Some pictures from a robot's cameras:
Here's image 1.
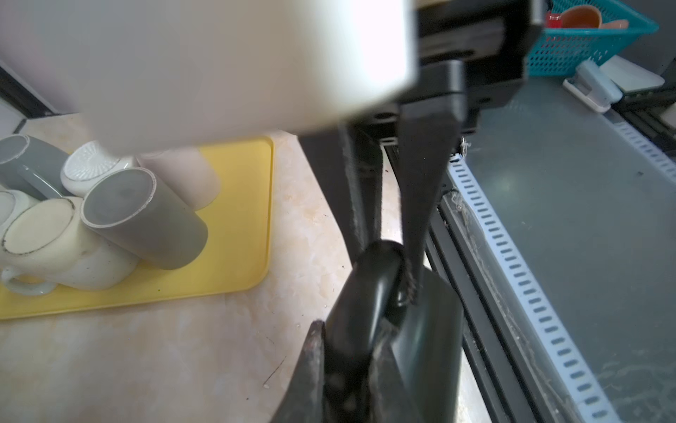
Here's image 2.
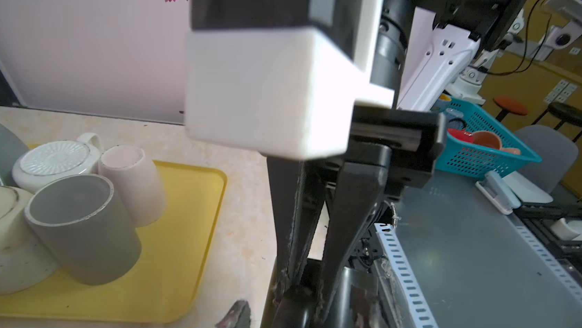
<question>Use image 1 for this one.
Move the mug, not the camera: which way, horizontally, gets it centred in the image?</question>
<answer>Right.</answer>
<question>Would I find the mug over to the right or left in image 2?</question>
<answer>Left.</answer>
